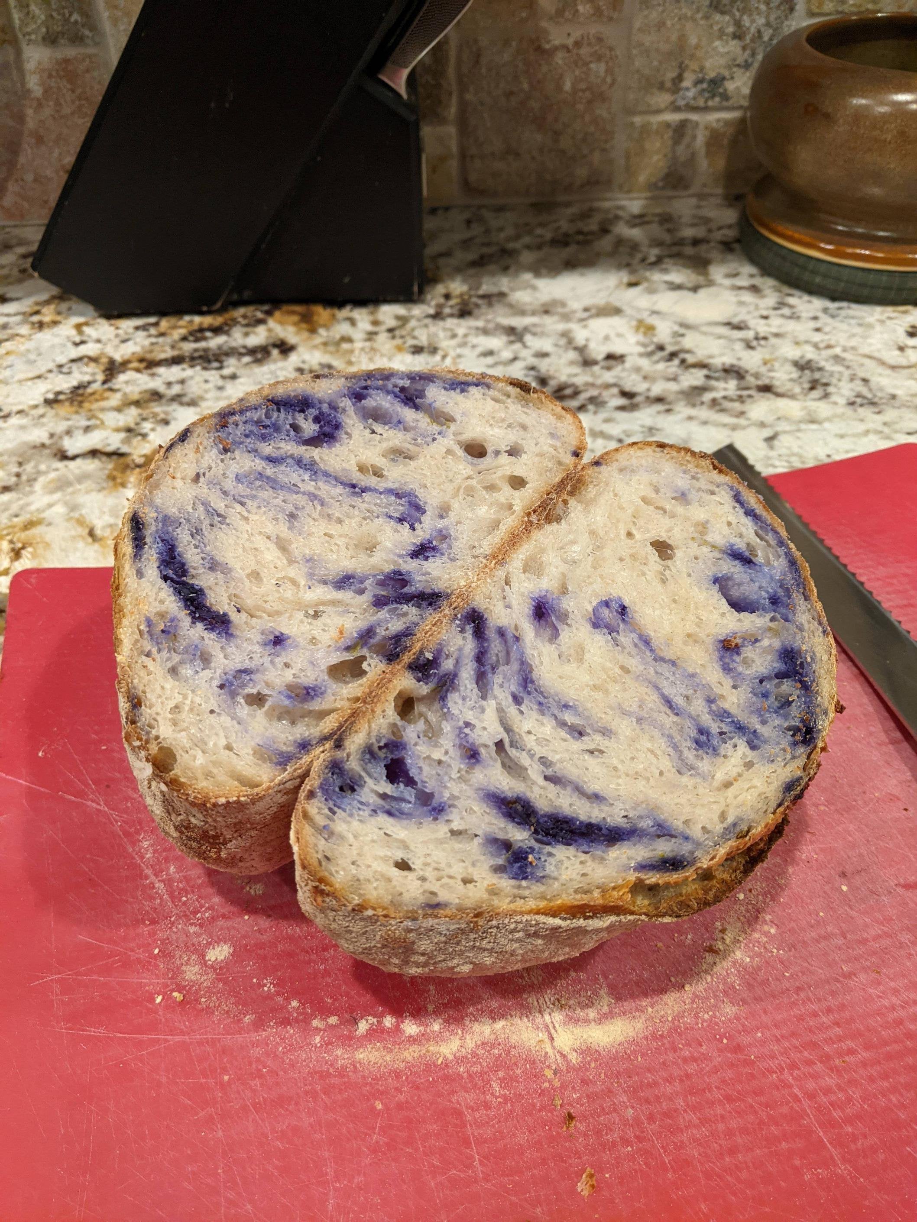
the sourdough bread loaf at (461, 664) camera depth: 37.1 cm
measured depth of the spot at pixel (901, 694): 41.9 cm
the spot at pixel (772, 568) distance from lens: 39.8 cm
